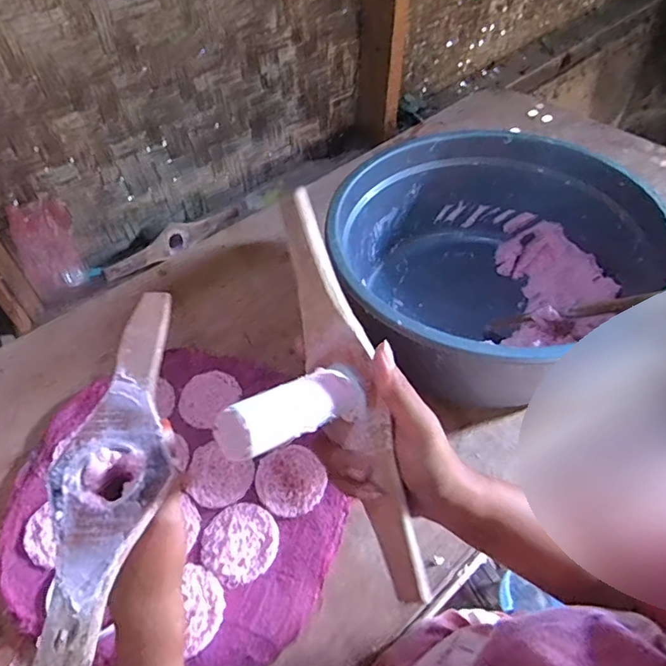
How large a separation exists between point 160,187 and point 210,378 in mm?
481

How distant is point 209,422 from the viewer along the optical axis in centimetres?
64.1

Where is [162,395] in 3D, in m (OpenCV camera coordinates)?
(-0.226, 0.082, 0.669)

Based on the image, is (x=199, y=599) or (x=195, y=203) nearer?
(x=199, y=599)

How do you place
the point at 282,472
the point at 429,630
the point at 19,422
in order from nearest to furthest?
the point at 429,630
the point at 282,472
the point at 19,422

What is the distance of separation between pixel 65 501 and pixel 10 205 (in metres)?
0.70

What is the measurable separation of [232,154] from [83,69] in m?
0.34

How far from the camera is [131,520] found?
281 mm

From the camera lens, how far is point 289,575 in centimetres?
53.4

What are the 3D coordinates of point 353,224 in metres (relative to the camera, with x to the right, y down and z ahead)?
(0.029, -0.156, 0.721)

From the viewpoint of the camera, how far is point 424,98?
4.263 ft

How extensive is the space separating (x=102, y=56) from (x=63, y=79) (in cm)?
6.9

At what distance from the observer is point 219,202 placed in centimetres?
108.1

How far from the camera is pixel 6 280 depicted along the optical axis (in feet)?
2.62

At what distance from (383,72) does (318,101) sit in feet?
0.50

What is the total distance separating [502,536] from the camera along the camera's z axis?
368mm

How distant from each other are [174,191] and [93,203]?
16.2cm

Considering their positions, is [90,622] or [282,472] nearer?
[90,622]

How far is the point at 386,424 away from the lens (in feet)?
1.11

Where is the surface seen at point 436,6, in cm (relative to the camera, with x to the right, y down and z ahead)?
(23.7, -75.0, 112.8)

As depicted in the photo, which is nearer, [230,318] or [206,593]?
[206,593]

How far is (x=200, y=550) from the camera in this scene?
0.55 m

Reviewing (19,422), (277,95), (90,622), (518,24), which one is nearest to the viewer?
(90,622)
